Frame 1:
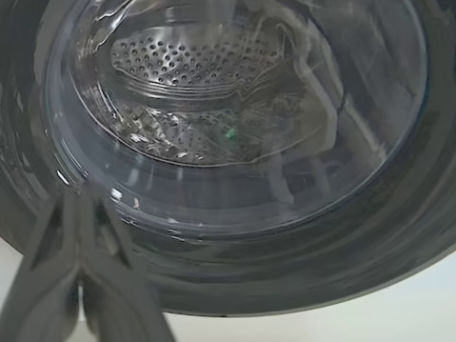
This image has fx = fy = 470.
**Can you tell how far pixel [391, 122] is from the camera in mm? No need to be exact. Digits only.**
436

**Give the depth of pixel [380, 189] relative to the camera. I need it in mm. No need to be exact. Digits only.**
464

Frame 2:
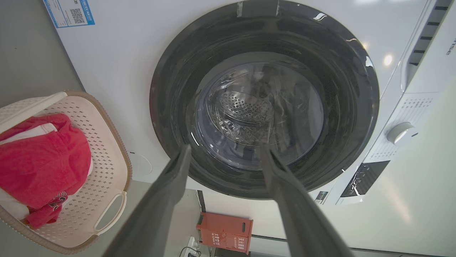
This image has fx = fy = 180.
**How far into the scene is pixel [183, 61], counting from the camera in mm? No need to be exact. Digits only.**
335

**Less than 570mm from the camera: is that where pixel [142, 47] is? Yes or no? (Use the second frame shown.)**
yes

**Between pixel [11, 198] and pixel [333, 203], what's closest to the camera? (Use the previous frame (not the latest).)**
pixel [11, 198]

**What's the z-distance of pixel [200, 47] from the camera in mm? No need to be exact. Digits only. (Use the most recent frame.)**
317

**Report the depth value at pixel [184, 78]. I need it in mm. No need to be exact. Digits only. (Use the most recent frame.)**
356

